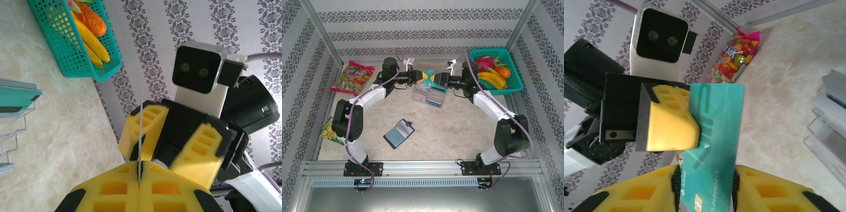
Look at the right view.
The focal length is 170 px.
[request] Compute the distance along the gripper's forward axis from the finger tips to the card at (718, 115).
[reply] 0.8 cm
[request] Vertically, in the gripper's view, how far is the card at (718, 115) from the jaws' center line?
Options: up 3.1 cm | down 3.1 cm
[reply] up 3.1 cm
